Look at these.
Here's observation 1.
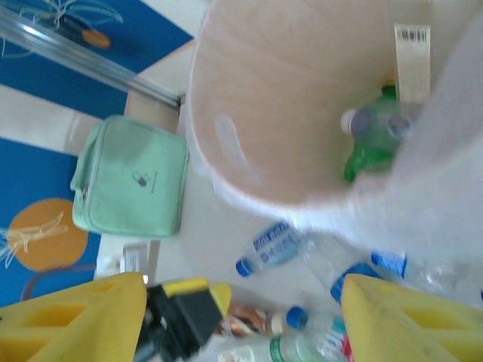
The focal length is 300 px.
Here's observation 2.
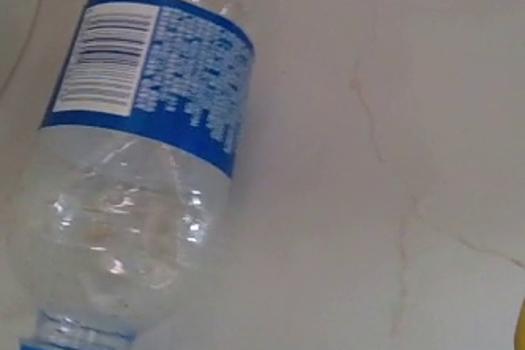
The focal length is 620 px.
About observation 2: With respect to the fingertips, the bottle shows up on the left side of the frame.
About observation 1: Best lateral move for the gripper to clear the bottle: left.
